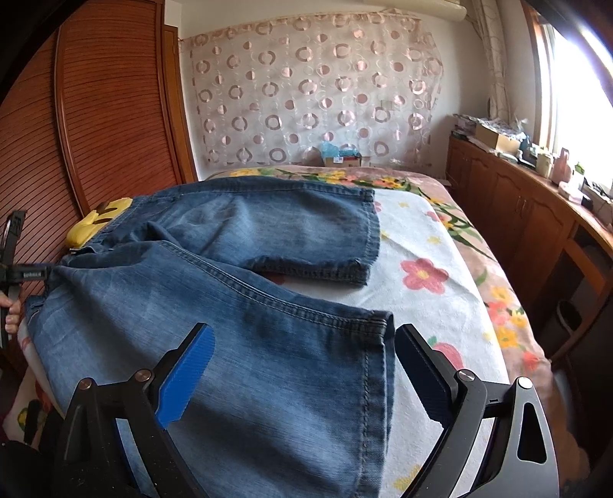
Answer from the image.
Input: Depth reading at the surface at (402, 136) in metres? Round it. Digits only.
Output: 1.7
Input: Tell me the distance from the viewpoint to the surface at (331, 181). (in metres) Round it. Digits only.
Output: 1.2
Input: Could you work out the distance between the surface at (402, 136) and the surface at (310, 238) in metres? Round it. Digits only.
Output: 2.0
Input: Nearer to camera: the surface at (310, 238), or the surface at (454, 95)?
Output: surface at (310, 238)
Input: Please compare the surface at (322, 465) and the surface at (241, 68) and say which is nearer to the camera.
Output: surface at (322, 465)
Input: Distance between the surface at (331, 181) and the surface at (322, 465) please
(in metres) Round it. Digits only.
Output: 1.2
